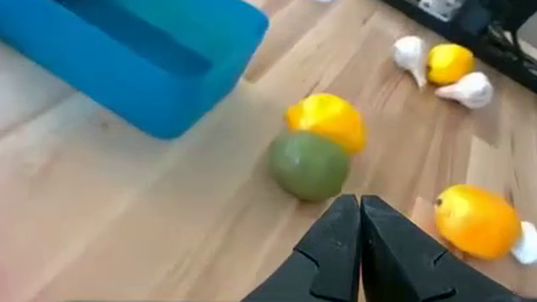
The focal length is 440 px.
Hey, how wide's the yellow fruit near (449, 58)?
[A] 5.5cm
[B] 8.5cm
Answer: A
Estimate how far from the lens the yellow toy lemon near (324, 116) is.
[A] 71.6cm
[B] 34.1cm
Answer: B
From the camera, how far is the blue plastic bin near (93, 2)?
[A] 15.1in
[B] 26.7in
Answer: A
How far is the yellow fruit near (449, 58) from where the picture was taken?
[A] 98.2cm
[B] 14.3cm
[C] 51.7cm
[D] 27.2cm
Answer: C
